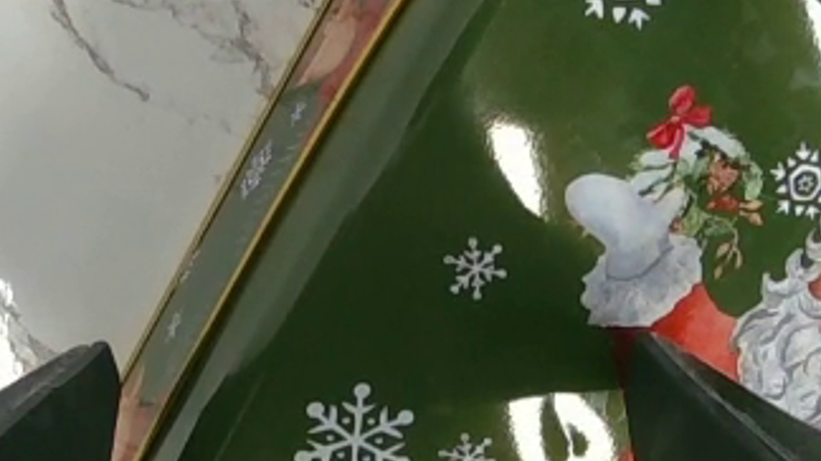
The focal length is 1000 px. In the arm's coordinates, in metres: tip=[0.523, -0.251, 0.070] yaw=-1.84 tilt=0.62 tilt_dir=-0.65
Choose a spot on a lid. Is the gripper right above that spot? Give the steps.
Lid: pixel (492, 206)
Where the gripper would land: (366, 358)
Error right in the image ≈ 0.016 m
Error up in the image ≈ 0.024 m
Image right, in the arm's axes = (cos(yaw), sin(yaw)) = (cos(-1.84), sin(-1.84)) = (-0.266, -0.964)
Image up, in the arm's axes = (-sin(yaw), cos(yaw)) = (0.964, -0.266)
Move = error right × image right + error up × image up = 0.016 × (-0.266, -0.964) + 0.024 × (0.964, -0.266) = (0.019, -0.022) m
Goal = tip + move = (0.523, -0.251) + (0.019, -0.022) = (0.542, -0.273) m
Length of the move = √(0.019² + (-0.022)²) = 0.029 m
Lined up (within 0.02 m)? 0.029 ≥ 0.02, so no
